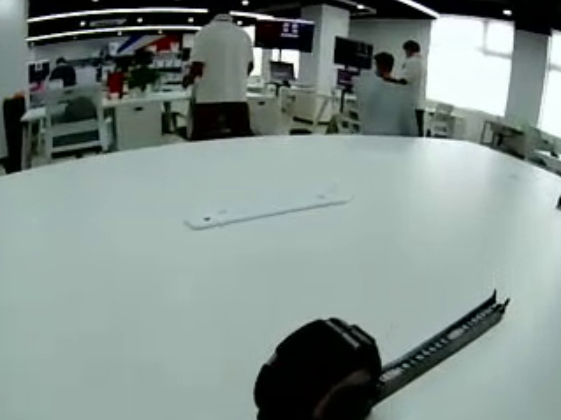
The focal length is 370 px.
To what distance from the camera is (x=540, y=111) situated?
4.40 m

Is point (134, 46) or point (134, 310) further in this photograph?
point (134, 46)

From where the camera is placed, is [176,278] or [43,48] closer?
[176,278]

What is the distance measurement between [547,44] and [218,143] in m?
5.57

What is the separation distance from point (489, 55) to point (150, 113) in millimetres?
5121

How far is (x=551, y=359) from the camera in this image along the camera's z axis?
30.1cm

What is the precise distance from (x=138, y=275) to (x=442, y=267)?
1.296ft

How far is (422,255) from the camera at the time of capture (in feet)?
1.66

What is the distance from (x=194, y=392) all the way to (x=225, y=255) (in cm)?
22.2

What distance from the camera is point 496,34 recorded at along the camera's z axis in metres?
4.81

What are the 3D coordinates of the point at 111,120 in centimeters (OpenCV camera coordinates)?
(-147.2, -83.3, 300.4)

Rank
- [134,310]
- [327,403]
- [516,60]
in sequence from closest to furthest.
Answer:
[327,403]
[134,310]
[516,60]

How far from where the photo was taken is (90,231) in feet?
1.68

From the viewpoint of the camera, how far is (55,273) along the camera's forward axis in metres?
0.40

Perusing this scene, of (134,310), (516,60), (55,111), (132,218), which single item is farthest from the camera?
(516,60)

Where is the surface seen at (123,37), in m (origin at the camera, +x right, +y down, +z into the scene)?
(-2.876, -3.322, 6.044)

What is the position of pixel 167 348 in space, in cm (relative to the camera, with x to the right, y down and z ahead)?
(-10.0, 11.9, 30.1)

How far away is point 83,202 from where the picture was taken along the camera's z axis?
0.62 m

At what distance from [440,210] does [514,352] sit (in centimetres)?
42.1

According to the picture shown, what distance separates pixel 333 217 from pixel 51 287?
43.3 centimetres

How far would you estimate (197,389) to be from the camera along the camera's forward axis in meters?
0.26

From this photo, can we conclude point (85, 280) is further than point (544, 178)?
No

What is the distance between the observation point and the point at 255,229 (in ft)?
1.79
